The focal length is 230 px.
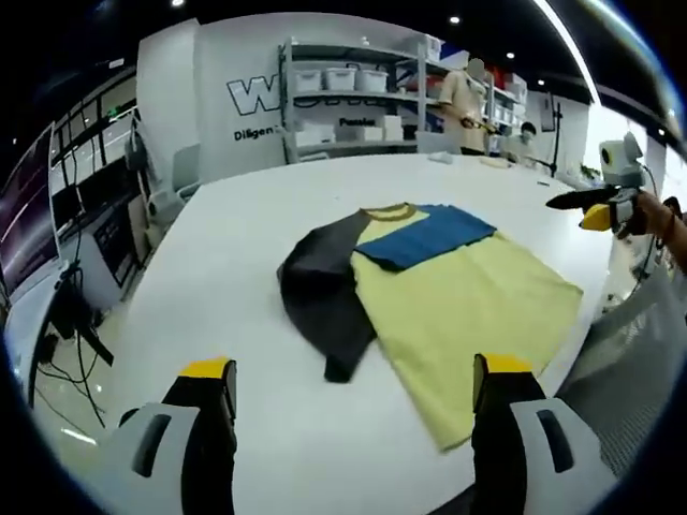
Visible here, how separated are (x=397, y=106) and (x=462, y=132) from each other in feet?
5.40

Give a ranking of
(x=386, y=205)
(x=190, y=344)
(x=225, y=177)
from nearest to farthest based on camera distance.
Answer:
(x=190, y=344), (x=386, y=205), (x=225, y=177)

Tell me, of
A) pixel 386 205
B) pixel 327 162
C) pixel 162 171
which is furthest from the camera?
pixel 162 171

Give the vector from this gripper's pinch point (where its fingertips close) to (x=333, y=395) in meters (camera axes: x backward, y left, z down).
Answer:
(-0.056, 0.011, 0.075)

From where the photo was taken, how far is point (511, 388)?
0.06m

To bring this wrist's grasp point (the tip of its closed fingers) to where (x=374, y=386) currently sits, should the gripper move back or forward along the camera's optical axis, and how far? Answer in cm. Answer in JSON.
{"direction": "forward", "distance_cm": 6.1}

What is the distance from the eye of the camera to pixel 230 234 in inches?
17.44

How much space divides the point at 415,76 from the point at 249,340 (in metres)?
3.50

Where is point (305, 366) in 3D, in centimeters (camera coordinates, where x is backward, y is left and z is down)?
(-20.6, 4.3, 10.9)

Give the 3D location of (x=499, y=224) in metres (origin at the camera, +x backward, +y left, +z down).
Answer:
(-0.452, -0.360, -0.078)

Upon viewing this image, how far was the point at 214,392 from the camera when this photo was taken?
6.6cm

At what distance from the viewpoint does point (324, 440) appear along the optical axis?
14.3cm

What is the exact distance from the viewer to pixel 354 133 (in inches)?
102.66

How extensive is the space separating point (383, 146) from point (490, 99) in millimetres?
2018

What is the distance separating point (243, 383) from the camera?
184mm

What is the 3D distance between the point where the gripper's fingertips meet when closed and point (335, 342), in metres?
0.11

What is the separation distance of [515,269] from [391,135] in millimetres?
2426

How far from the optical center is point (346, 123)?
2.51m

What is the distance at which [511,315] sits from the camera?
23.5 centimetres

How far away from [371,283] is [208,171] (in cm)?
258.6

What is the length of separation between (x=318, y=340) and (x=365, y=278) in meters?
0.11

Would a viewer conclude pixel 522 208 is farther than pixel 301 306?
Yes

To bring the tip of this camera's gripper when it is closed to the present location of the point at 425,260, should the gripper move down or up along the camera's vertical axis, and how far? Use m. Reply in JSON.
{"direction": "up", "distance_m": 0.046}

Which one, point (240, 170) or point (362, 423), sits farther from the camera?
point (240, 170)

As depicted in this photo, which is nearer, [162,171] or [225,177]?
[162,171]

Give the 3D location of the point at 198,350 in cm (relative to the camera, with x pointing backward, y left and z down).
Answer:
(-21.1, 17.8, 11.0)

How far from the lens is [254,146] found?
2.21m
